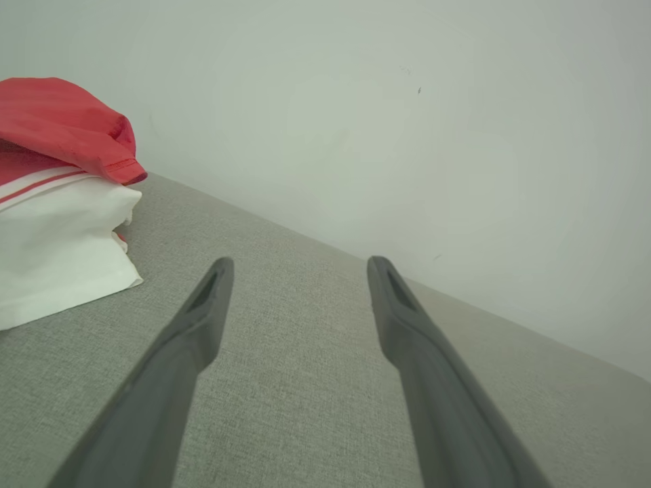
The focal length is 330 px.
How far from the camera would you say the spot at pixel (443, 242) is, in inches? around 25.3 inches
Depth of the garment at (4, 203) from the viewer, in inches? around 6.7 inches
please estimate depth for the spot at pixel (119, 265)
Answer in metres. around 0.247 metres
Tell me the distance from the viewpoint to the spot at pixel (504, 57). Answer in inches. around 20.7 inches
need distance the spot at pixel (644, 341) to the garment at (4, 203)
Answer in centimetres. around 105.6 centimetres
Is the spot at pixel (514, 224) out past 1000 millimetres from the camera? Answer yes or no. no
